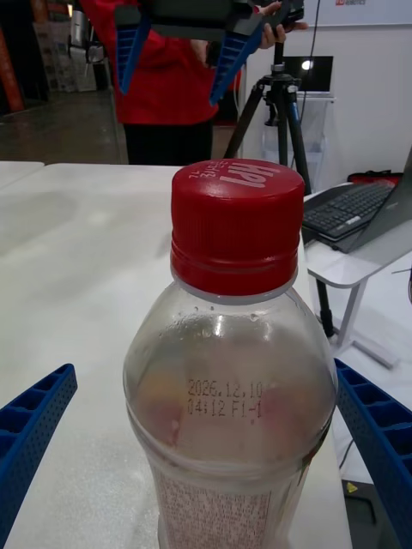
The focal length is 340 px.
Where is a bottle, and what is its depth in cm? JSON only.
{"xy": [230, 360], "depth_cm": 8.0}
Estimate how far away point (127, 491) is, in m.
0.215
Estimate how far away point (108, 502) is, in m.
0.209
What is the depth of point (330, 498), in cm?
20.7
